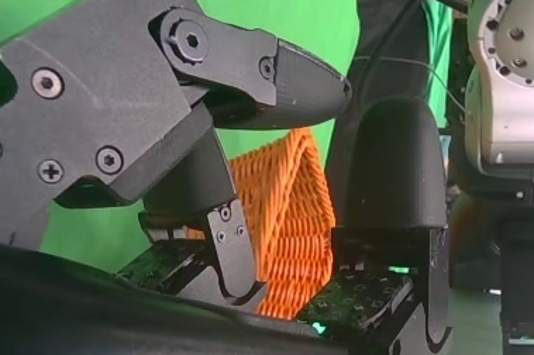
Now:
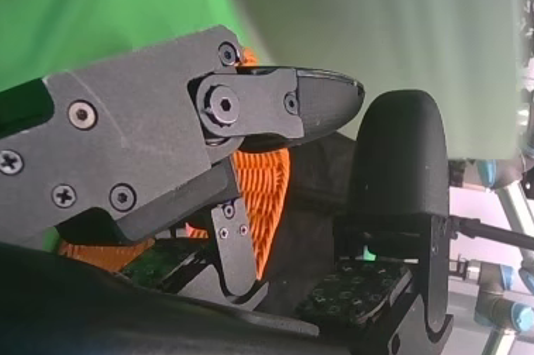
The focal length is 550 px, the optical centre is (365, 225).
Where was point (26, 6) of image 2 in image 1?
hidden
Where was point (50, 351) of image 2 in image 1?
on the gripper
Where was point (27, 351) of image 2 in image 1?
on the gripper
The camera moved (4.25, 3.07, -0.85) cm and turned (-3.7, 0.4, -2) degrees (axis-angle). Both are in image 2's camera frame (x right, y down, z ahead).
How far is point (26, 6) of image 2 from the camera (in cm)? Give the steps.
Same point in image 1: hidden, so can't triangulate
Depth ~ 28.9 cm
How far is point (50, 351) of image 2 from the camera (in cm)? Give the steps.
Same point in image 1: it moves with the camera, so can't triangulate
Depth ~ 6.2 cm
